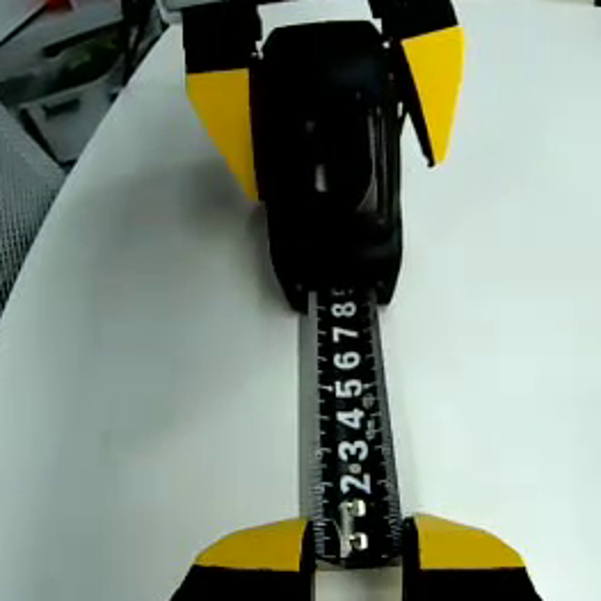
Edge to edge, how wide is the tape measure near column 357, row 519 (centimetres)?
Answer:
The tape measure near column 357, row 519: about 2.2 centimetres.
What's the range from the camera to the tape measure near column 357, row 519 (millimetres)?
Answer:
Depth: 115 millimetres.
